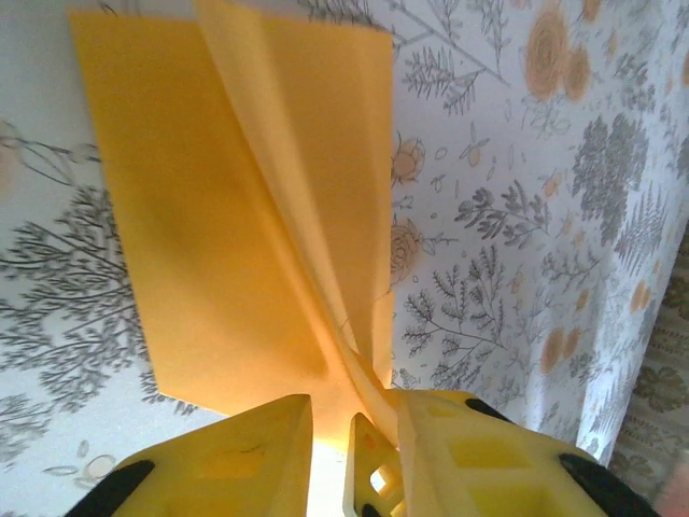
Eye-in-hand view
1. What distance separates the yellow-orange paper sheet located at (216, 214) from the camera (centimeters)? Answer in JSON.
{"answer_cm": 12.1}
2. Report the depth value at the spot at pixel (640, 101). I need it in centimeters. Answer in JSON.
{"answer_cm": 32.9}
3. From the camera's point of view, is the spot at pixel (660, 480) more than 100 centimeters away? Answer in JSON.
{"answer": false}
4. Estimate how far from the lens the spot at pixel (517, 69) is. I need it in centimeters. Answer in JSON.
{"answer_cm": 20.7}
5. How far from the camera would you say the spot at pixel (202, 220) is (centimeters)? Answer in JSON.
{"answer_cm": 11.9}
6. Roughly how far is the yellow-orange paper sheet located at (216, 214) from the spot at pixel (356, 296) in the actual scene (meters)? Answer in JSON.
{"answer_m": 0.066}
